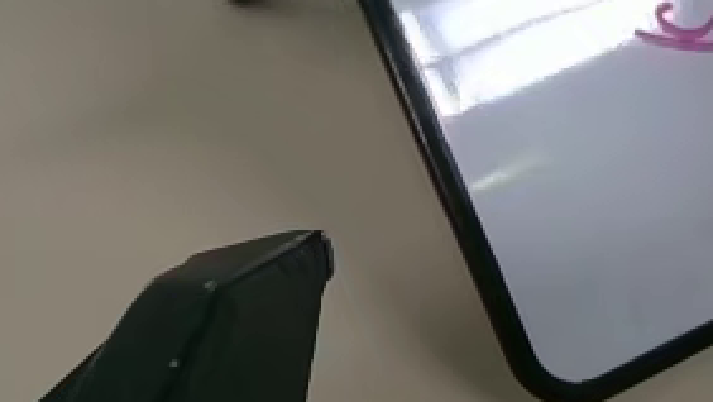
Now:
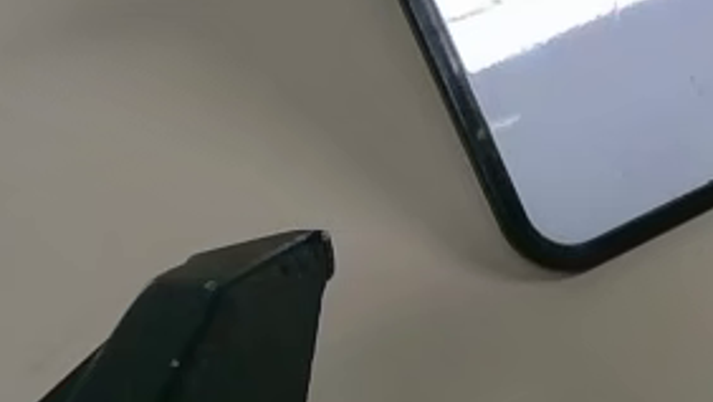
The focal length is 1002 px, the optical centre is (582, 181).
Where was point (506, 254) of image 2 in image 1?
[510, 384]
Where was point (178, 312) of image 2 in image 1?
on the gripper
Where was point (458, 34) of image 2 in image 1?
[470, 170]
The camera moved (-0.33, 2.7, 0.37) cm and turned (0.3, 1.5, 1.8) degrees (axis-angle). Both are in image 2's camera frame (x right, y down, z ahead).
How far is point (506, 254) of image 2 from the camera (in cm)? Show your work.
Match in image 1: (510, 384)
Lens distortion: small
With the camera's turn undone = (510, 384) rotated by (-0.3, -1.5, -1.8) degrees = (490, 392)
Shift in y = 392 - 254 = 138 px
Pixels from centre = 392 - 181 = 211 px
Depth = (focal length × move down - pixels from centre × move ahead) / shift = (1002 × 2.7 - 211 × 0.37) / 138 = (2705.4 - 78.07) / 138 = 2627.33 / 138 = 19.0 cm
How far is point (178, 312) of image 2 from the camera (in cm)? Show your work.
Match in image 1: it moves with the camera, so can't triangulate
Estimated depth ≈ 7.3 cm
